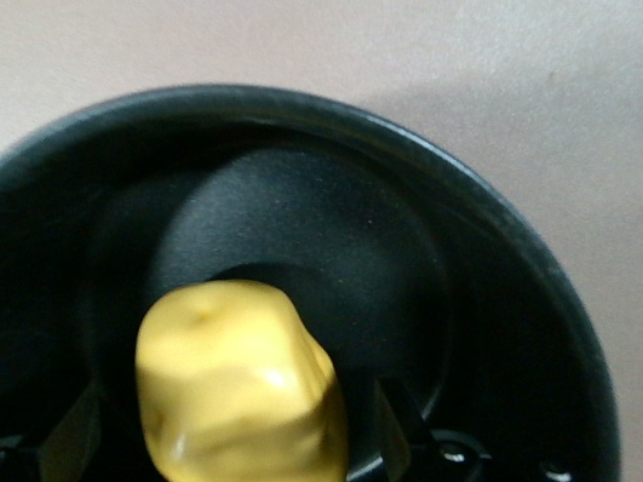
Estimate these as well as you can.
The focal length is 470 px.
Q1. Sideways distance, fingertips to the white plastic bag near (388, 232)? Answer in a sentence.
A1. I don't see any white plastic bag in this image.

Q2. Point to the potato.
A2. (242, 401)

